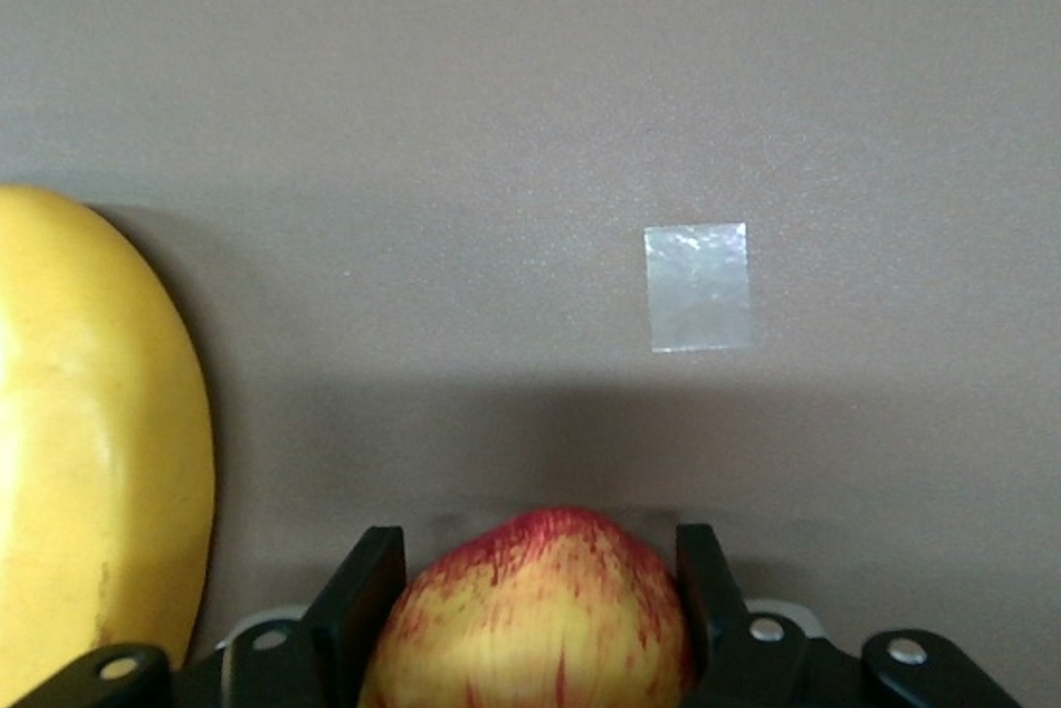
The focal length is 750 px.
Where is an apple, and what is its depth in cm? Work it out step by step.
Position in the image: (546, 628)
Endpoints: (389, 620), (683, 620)
Apparent size = 683 - 389 = 294 px
Real size: about 5.3 cm
Distance from the camera = focal length * real size / apparent size = 750 * 5.3 / 294 = 13.5 cm
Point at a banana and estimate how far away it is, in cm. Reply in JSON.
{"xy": [85, 368], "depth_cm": 15.5}
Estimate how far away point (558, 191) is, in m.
0.178
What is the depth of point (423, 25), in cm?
18.2
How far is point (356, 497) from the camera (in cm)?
17.8
